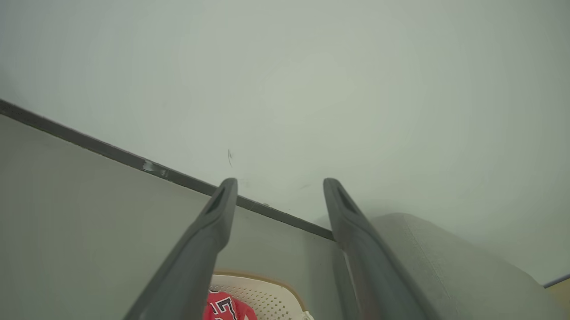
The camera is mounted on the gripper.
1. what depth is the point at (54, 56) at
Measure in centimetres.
About 46.2cm.
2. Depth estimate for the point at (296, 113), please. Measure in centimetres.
56.3cm.
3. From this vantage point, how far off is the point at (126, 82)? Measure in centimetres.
It's 50.3cm away.
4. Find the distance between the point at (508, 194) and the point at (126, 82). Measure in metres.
roughly 1.242m
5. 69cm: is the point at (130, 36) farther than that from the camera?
nope
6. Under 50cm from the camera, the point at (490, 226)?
nope
